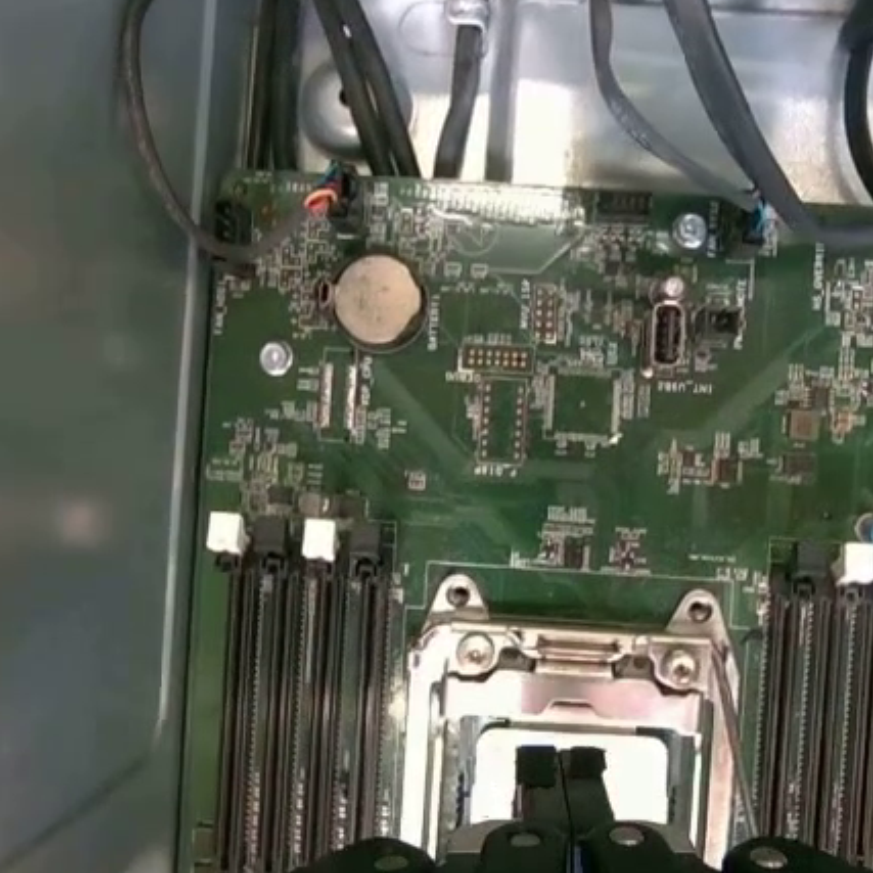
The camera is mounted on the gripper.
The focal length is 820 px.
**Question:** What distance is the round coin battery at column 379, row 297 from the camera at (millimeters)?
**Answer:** Around 183 mm.

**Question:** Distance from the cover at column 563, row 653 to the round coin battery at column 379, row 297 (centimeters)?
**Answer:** Around 9.0 cm.

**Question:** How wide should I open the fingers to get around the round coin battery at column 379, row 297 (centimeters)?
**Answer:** Around 2.1 cm.

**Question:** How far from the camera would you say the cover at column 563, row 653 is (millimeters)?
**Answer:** Around 183 mm.

